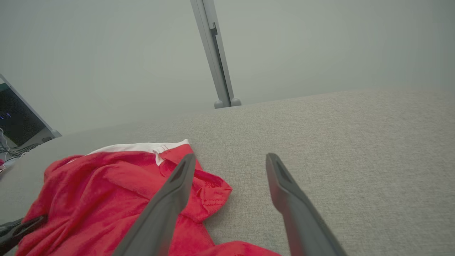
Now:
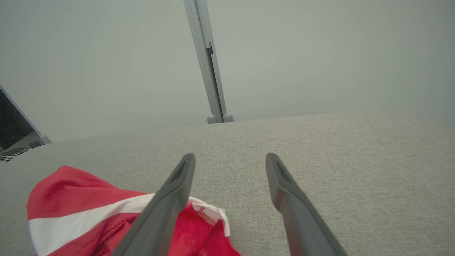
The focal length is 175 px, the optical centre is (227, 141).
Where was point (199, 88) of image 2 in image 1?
[204, 72]
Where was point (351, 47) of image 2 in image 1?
[366, 18]
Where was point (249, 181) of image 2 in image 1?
[264, 163]
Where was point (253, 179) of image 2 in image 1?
hidden
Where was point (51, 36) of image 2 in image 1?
[51, 27]
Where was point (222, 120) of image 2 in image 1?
[230, 105]
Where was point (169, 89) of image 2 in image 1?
[173, 75]
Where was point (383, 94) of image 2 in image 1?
[400, 69]
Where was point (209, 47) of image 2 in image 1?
[214, 27]
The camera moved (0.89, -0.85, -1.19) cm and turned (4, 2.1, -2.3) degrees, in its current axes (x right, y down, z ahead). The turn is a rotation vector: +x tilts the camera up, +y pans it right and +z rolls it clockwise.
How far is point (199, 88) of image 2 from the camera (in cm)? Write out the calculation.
Same point in image 1: (204, 72)
Lens distortion: small
Corrected for the turn = (204, 72) rotated by (-4, -2.1, 2.3) degrees = (201, 84)
Disparity in y = 84 - 88 = -4 px, too small to triangulate
Depth by eye ~ 69.1 cm
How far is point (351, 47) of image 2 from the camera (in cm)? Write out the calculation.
Same point in image 1: (366, 18)
Lens distortion: too large to triangulate
Depth by eye ~ 54.0 cm
